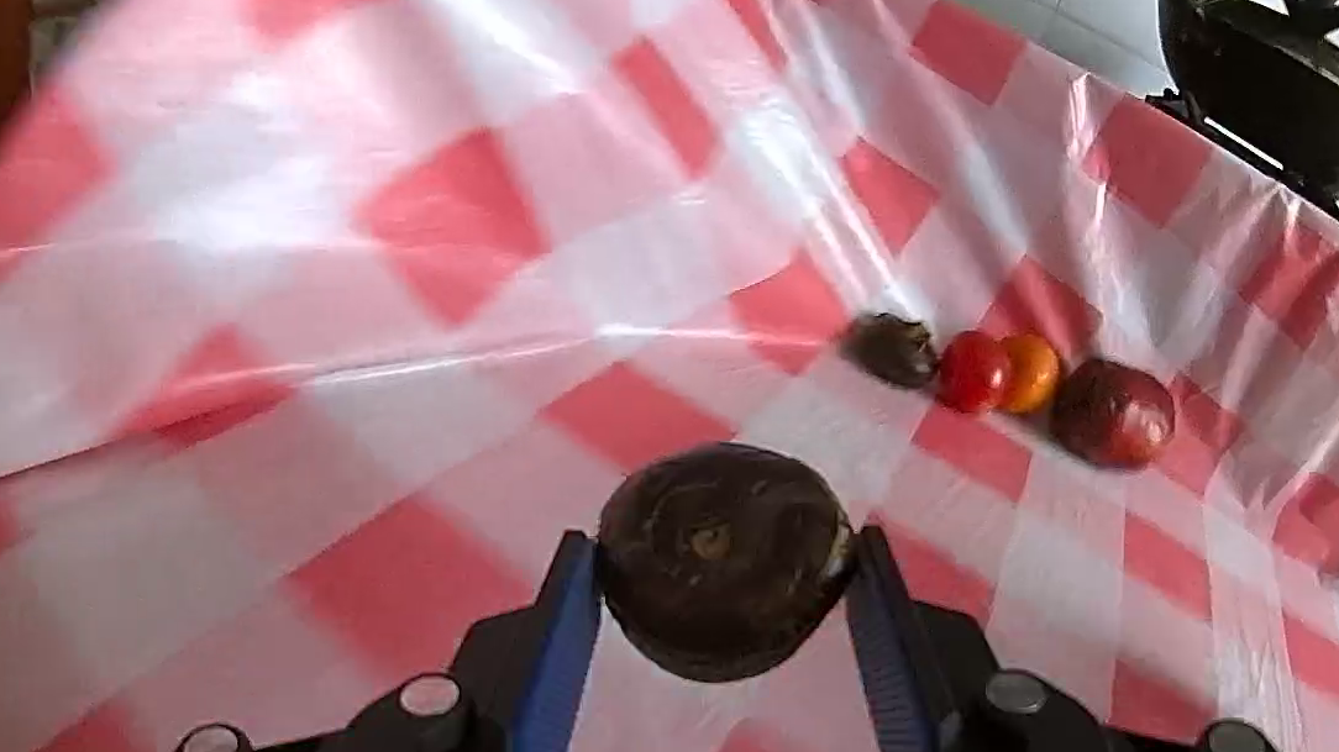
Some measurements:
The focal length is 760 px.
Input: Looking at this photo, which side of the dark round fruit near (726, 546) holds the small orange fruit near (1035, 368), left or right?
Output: Right.
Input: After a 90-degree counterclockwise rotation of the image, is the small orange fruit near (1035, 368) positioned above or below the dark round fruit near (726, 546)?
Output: Above.
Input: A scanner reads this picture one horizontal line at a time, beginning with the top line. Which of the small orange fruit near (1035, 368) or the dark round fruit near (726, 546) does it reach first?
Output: The small orange fruit.
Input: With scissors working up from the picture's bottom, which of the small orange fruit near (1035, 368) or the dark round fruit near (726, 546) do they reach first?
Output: The dark round fruit.
